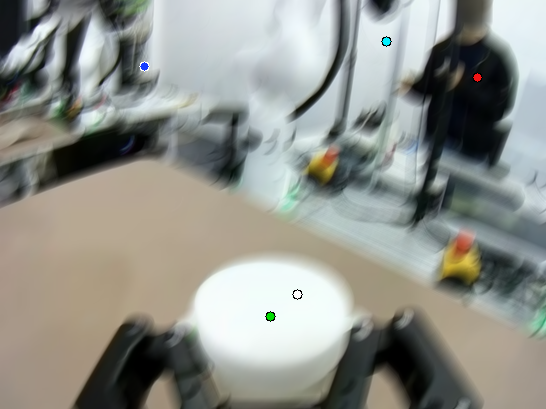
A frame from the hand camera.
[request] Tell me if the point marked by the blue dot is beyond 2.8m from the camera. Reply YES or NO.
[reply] YES.
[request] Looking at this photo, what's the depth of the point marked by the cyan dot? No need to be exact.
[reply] About 2.16m.
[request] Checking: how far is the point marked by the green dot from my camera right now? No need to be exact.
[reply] About 0.09m.
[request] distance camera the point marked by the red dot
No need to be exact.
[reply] About 1.10m.
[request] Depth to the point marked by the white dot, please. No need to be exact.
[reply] About 0.10m.
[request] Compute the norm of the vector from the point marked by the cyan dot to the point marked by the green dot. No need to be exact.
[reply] About 2.68m.
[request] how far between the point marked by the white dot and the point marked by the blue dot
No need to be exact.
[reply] About 4.84m.
